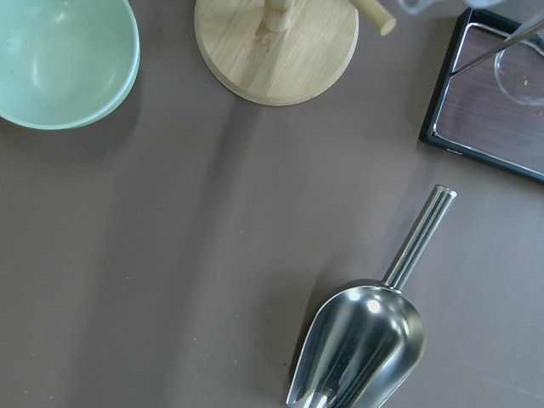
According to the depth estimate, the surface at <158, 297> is thirty-six centimetres from the camera.
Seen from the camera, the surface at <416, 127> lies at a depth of thirty-seven centimetres.
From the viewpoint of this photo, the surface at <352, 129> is thirty-seven centimetres away.
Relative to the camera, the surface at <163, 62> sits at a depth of thirty-six centimetres.
